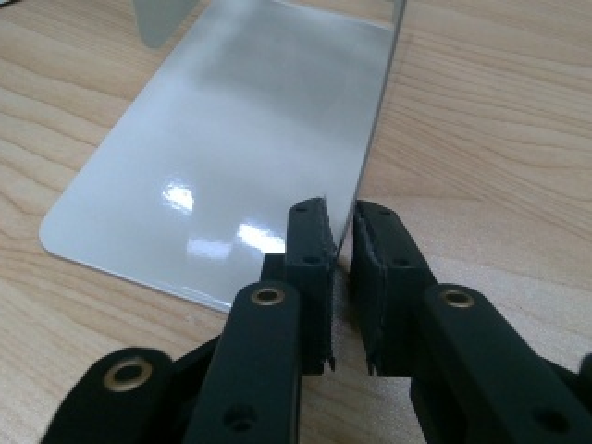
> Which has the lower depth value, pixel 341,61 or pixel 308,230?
Pixel 308,230
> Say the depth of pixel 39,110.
0.146 metres
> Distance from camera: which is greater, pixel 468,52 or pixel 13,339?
Pixel 468,52
